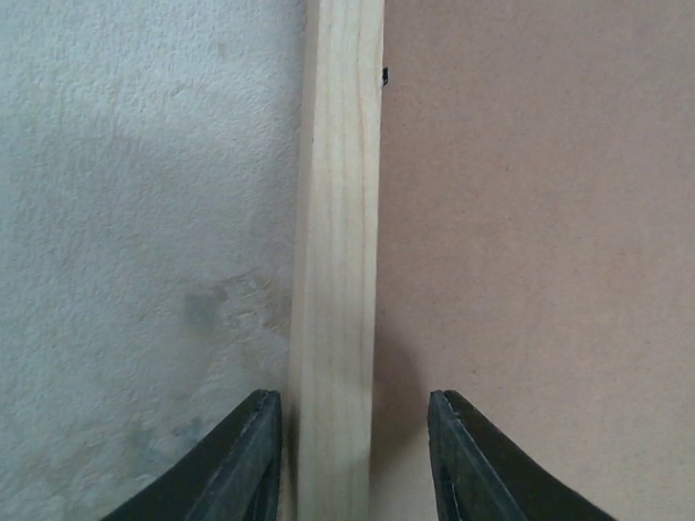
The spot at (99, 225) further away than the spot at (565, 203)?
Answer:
nope
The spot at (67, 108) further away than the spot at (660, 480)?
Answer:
nope
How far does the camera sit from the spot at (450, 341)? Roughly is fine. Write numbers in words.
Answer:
eleven centimetres
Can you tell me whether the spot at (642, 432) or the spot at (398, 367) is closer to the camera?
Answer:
the spot at (398, 367)
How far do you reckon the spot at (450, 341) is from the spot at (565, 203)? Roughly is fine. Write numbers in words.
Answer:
five centimetres
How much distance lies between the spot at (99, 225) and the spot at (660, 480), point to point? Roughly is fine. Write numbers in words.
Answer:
seventeen centimetres
